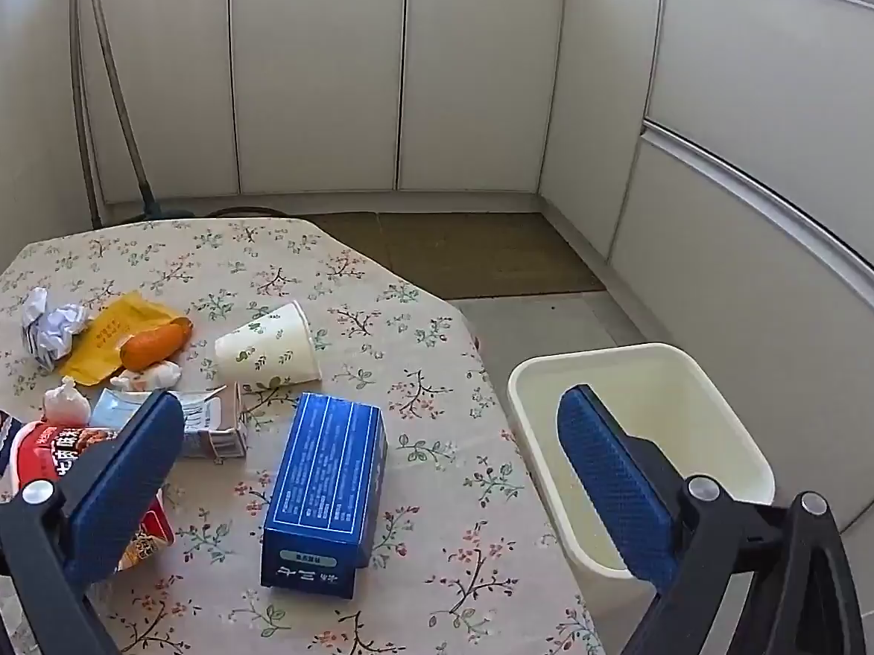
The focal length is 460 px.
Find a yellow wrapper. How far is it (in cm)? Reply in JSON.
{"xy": [92, 363], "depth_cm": 36.1}
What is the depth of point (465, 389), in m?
0.37
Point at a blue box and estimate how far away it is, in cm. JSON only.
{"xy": [320, 524], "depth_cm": 22.8}
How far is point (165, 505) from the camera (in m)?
0.26
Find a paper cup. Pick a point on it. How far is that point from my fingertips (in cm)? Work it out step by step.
Where the fingertips would meet: pixel (374, 392), depth ≈ 12.9 cm
Paper cup: pixel (270, 353), depth ≈ 35.9 cm
Ahead = object depth - fingertip depth = 35.9 - 12.9 = 23.0 cm
Right of the fingertips ≈ -8.2 cm
Down from the fingertips ≈ 3.4 cm
Total distance = √(ahead² + right² + down²) = √(23.0² + (-8.2)² + 3.4²) = 24.7 cm
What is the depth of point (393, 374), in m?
0.39
